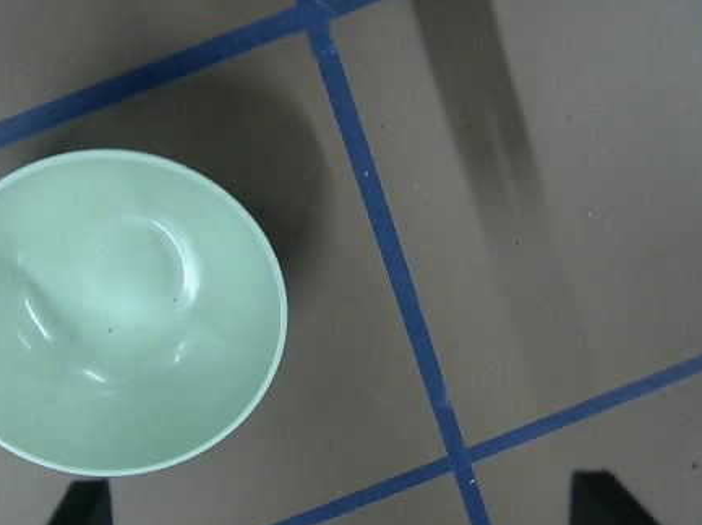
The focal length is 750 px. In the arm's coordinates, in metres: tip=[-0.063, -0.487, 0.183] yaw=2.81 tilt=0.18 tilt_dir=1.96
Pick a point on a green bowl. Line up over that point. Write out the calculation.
Green bowl: pixel (106, 311)
Where the gripper would land: (269, 285)
Gap right in the picture ~ -0.069 m
Gap up in the picture ~ -0.026 m
Picture right, in the arm's axes = (cos(yaw), sin(yaw)) = (cos(2.81), sin(2.81)) = (-0.946, 0.326)
Picture up, in the arm's axes = (-sin(yaw), cos(yaw)) = (-0.326, -0.946)
Move = gap right * picture right + gap up * picture up = -0.069 * (-0.946, 0.326) + (-0.026) * (-0.326, -0.946) = (0.074, 0.002) m
Goal = tip + move = (-0.063, -0.487) + (0.074, 0.002) = (0.011, -0.485) m
Length of the move = sqrt(0.074**2 + 0.002**2) = 0.074 m
Lined up already (within 0.02 m)? 0.074 >= 0.02, so no
